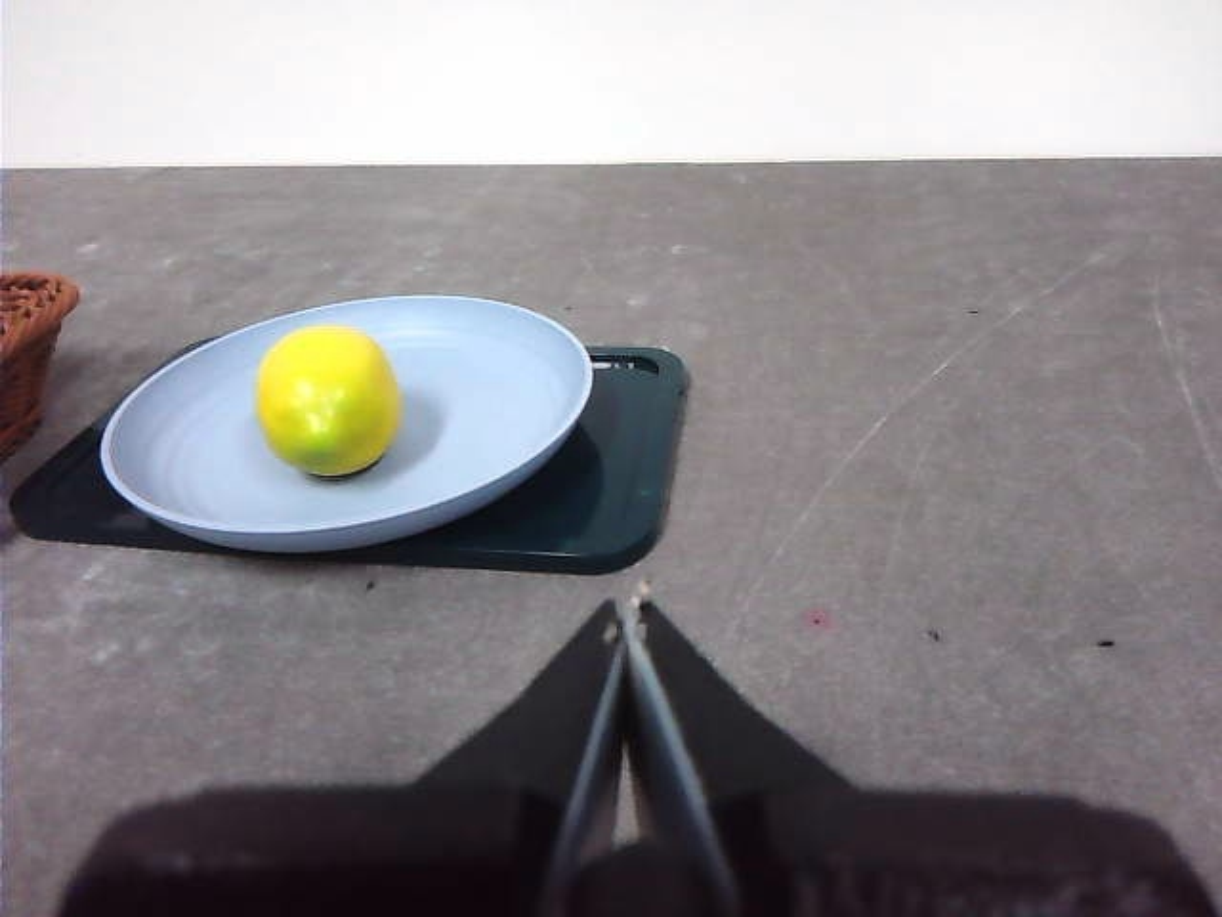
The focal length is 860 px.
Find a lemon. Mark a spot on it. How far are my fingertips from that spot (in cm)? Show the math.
Where the fingertips would meet: pixel (633, 662), depth: about 12.3 cm
Lemon: pixel (325, 390), depth: about 32.8 cm
Ahead = object depth - fingertip depth = 32.8 - 12.3 = 20.5 cm
Right of the fingertips: about -11.5 cm
Down from the fingertips: about -5.4 cm
Total distance = sqrt(ahead^2 + right^2 + down^2) = sqrt(20.5^2 + (-11.5)^2 + (-5.4)^2) = 24.1 cm
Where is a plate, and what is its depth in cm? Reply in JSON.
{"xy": [493, 377], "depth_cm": 41.0}
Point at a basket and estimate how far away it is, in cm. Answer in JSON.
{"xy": [35, 300], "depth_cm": 38.7}
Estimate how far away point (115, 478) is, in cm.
32.3
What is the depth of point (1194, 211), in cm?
58.5
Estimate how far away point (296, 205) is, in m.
0.689
